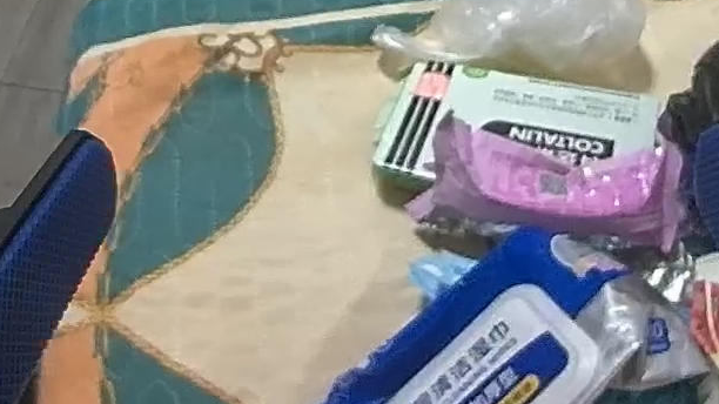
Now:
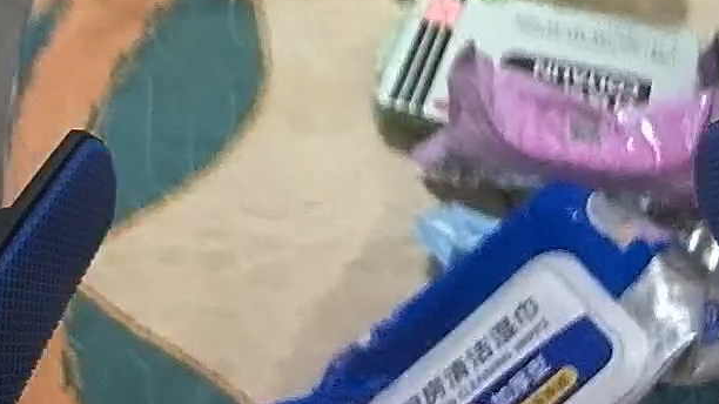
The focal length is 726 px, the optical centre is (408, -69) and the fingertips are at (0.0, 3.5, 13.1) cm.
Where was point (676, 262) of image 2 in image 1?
[625, 286]
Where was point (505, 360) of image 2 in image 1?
[481, 373]
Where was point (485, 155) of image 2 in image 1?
[466, 207]
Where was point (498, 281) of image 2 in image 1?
[477, 309]
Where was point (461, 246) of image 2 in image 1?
[446, 282]
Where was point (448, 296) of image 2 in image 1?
[434, 324]
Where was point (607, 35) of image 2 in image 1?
[576, 102]
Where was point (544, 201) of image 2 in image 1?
[515, 242]
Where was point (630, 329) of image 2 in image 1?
[584, 342]
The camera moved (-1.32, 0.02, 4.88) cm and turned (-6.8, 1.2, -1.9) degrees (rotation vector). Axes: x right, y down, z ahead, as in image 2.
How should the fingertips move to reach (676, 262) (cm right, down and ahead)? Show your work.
Same point in image 1: (625, 286)
Lens distortion: too large to triangulate
Estimated depth: about 19.5 cm
Right of the camera: about 8.2 cm
Down from the camera: about 10.2 cm
Offset = (right, down, depth) - fingertips = (8.2, 10.2, 19.5) - (0.0, 3.5, 13.1) = (8.2, 6.7, 6.4) cm
If I closed now, would that point be between the fingertips? no
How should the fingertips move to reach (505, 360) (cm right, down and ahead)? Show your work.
Same point in image 1: (481, 373)
Lens distortion: too large to triangulate
Estimated depth: about 19.0 cm
Right of the camera: about 2.9 cm
Down from the camera: about 13.0 cm
Offset = (right, down, depth) - fingertips = (2.9, 13.0, 19.0) - (0.0, 3.5, 13.1) = (2.9, 9.5, 5.9) cm
If I closed now, would that point be between the fingertips? no
